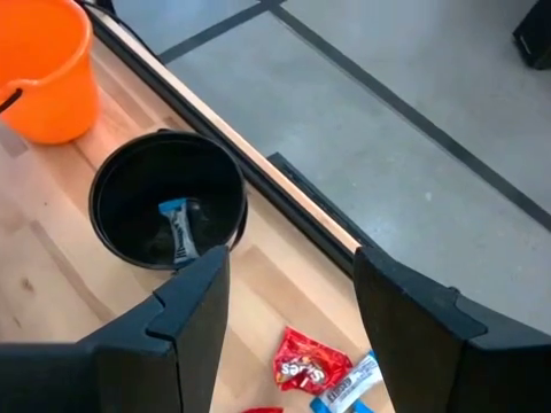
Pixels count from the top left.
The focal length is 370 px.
Is the distance from the camera to the spot at (426, 61) greater than the distance to the black basket at pixel (131, 197)? Yes or no?
Yes
between the spot at (534, 188) and the spot at (281, 23) which is further from camera
The spot at (281, 23)
what's the real distance the black basket at pixel (131, 197) to the spot at (426, 61)
Approx. 1.86 metres
What's the distance between the spot at (206, 329) and the spot at (501, 53)?
Approx. 2.37 metres
camera to the spot at (309, 87) distance pls
Approx. 1.71 metres
The spot at (84, 295) to the spot at (281, 23), how far?
Approx. 1.82 metres
Tell me the distance between the camera and the spot at (501, 53).
Approx. 1.95 metres
Determine whether the spot at (84, 295) or the spot at (206, 329) is closer to the camera.
The spot at (206, 329)
